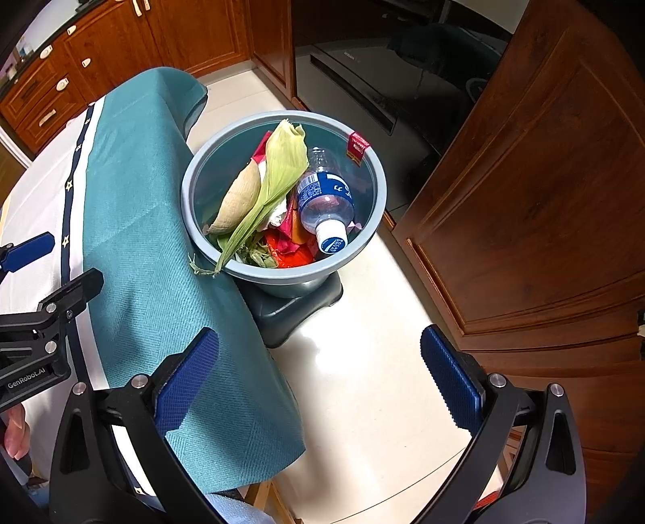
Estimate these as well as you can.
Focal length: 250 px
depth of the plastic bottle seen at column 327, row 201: 25.1 cm
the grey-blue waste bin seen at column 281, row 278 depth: 22.2 cm
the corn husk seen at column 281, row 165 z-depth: 27.7 cm
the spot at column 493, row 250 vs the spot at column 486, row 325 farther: The spot at column 486, row 325
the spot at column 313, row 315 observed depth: 63.3 cm
